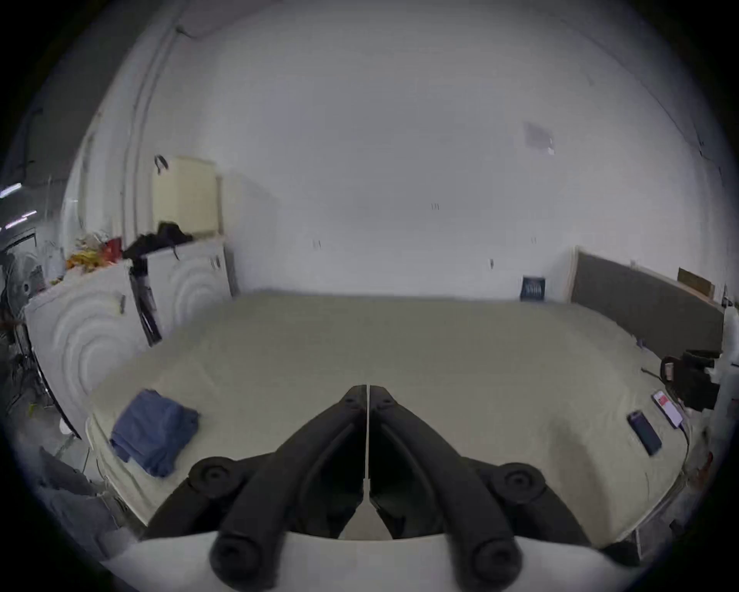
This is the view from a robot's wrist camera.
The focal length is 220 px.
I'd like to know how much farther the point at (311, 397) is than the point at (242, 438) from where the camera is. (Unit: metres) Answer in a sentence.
The point at (311, 397) sits deeper in the scene than the point at (242, 438), by 0.129 m.
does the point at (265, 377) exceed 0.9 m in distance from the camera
no
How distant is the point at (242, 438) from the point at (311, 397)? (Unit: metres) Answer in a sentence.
Going straight from the point at (311, 397) to the point at (242, 438) covers 0.178 m.
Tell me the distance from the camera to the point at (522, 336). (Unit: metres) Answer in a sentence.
The camera sees the point at (522, 336) at a depth of 0.663 m.
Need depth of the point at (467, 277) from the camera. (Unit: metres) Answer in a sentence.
The point at (467, 277) lies at roughly 1.125 m from the camera.
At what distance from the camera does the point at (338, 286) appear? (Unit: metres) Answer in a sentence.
Looking through the camera, the point at (338, 286) is about 1.245 m away.
